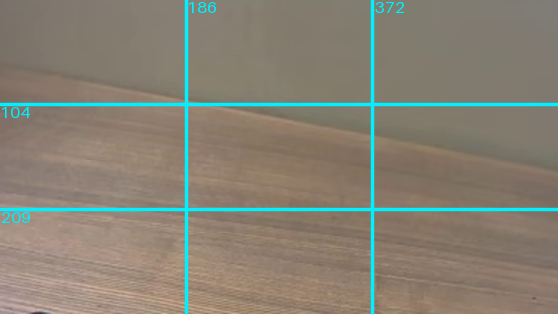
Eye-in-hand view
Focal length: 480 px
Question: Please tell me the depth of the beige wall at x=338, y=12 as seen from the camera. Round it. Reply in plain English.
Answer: In camera coordinates, the beige wall at x=338, y=12 has a depth of 57 centimetres.

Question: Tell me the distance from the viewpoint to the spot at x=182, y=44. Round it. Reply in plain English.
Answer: The estimated depth of the spot at x=182, y=44 from the camera is 61 centimetres.

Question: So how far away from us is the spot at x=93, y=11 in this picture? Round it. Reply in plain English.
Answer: Along the camera's viewing axis, the spot at x=93, y=11 is 59 centimetres out.

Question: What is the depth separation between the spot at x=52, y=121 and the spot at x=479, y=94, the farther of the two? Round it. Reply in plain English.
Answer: The depth gap between the spot at x=52, y=121 and the farther spot at x=479, y=94 is 9 centimetres.

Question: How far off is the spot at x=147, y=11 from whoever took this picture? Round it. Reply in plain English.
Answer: Relative to the camera, the spot at x=147, y=11 sits at a depth of 59 centimetres.

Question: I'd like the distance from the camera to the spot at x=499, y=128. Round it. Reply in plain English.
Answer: From the lens, the spot at x=499, y=128 is about 63 centimetres away.

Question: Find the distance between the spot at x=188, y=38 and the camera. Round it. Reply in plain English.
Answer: The spot at x=188, y=38 is at a depth of 60 centimetres.

